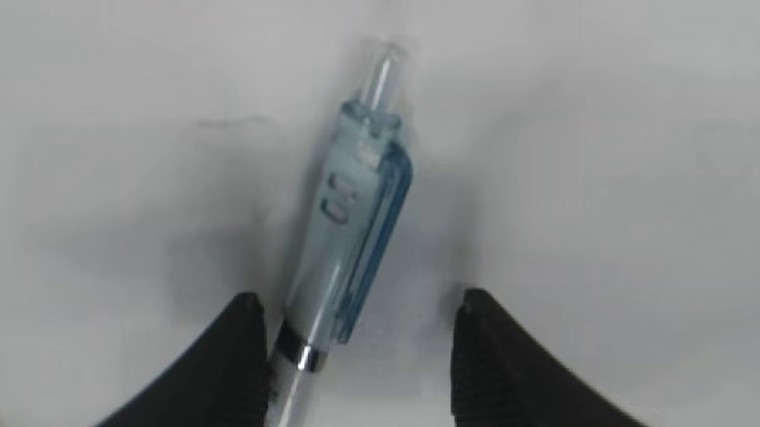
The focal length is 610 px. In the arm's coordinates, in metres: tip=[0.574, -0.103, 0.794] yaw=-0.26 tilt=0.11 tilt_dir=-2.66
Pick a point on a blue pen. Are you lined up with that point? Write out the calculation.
Blue pen: at (348, 243)
Where the gripper would land: (356, 309)
Error right in the picture ~ -0.002 m
Error up in the picture ~ 0.018 m
Picture right, in the arm's axes = (cos(yaw), sin(yaw)) = (cos(-0.26), sin(-0.26)) = (0.966, -0.257)
Picture up, in the arm's axes = (-sin(yaw), cos(yaw)) = (0.257, 0.966)
Move = error right * picture right + error up * picture up = -0.002 * (0.966, -0.257) + 0.018 * (0.257, 0.966) = (0.003, 0.018) m
Target = tip + move = (0.574, -0.103) + (0.003, 0.018) = (0.577, -0.085) m
Distance to move = sqrt(0.003**2 + 0.018**2) = 0.018 m
Lined up (within 0.02 m)? 0.018 < 0.02, so yes
